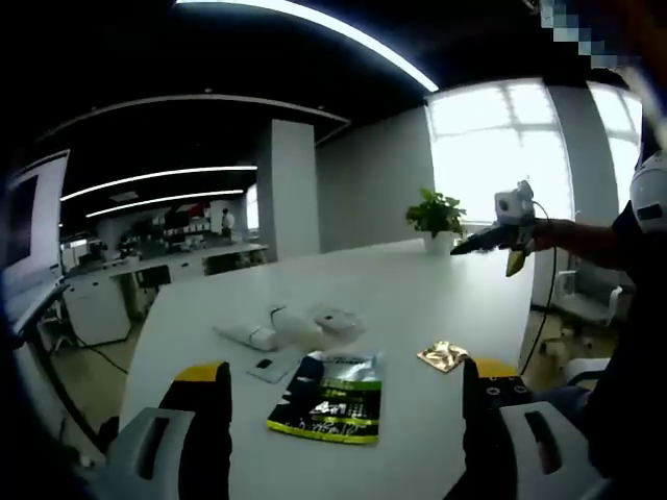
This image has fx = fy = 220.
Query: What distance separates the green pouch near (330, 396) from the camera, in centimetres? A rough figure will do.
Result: approx. 23 centimetres
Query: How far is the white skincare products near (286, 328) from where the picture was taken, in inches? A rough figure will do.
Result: approx. 14 inches
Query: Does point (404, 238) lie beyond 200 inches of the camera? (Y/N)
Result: N
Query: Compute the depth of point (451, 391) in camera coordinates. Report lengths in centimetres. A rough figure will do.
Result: approx. 21 centimetres
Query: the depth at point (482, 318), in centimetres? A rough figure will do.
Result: approx. 38 centimetres
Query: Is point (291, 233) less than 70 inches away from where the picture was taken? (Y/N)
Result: N
